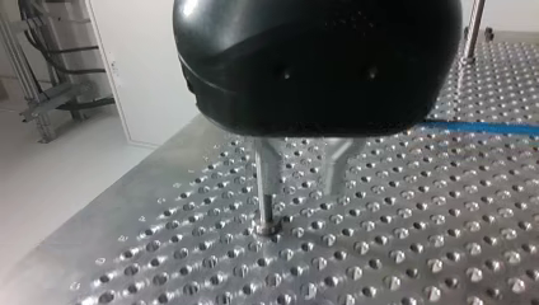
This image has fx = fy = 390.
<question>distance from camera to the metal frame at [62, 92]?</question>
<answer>1.846 m.</answer>
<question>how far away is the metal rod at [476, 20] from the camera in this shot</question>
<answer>0.458 m.</answer>
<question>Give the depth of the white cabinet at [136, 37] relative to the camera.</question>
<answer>1.416 m.</answer>
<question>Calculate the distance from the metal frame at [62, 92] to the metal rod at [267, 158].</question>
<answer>1.940 m.</answer>
